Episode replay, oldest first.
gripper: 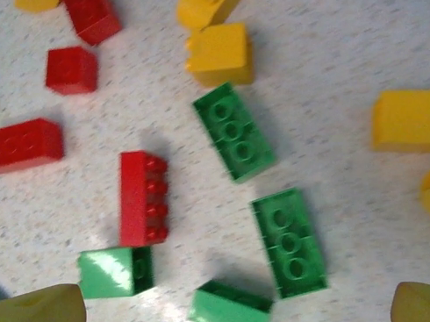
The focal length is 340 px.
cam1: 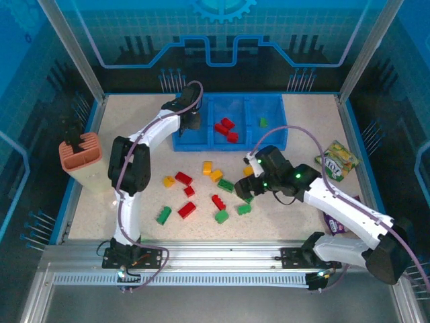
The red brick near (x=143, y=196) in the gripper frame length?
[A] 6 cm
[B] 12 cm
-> A
